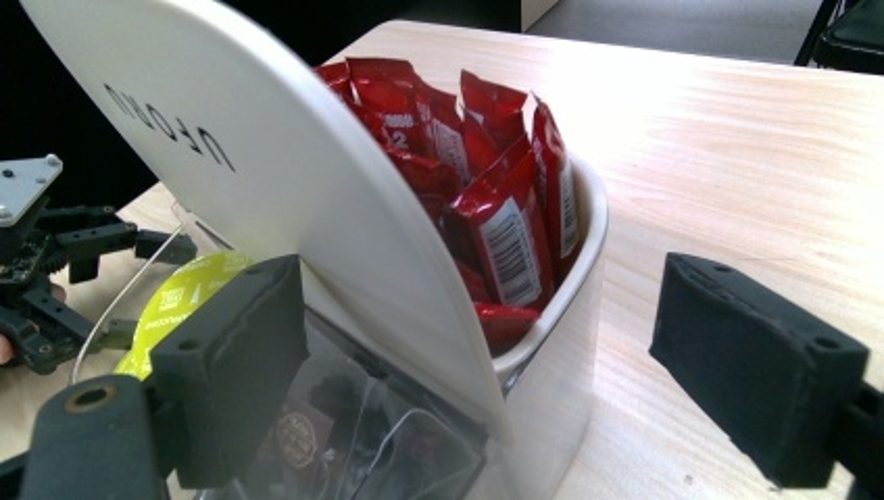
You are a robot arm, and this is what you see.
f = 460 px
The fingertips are 13.8 centimeters off the table.
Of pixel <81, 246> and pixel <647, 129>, pixel <647, 129> is lower.
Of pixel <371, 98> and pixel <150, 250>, pixel <371, 98> is higher.
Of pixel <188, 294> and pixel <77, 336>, pixel <188, 294> is higher.
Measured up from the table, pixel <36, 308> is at 6.6 centimeters.
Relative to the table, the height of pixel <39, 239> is 7.9 centimeters.
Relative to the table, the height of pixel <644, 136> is 0.0 centimeters.
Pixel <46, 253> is 7.3 centimeters above the table.
